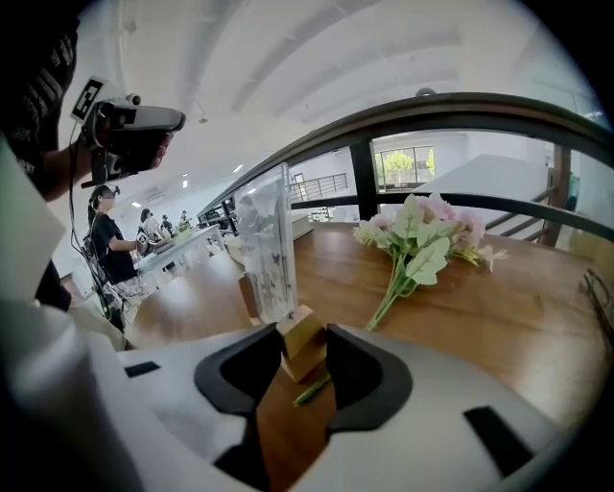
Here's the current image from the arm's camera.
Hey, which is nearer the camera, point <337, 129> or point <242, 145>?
point <337, 129>
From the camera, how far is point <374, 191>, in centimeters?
37.2
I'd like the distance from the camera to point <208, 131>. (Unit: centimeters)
302.5
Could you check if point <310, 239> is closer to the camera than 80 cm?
Yes.
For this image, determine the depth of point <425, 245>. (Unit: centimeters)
14.7
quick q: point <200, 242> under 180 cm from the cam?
Yes.
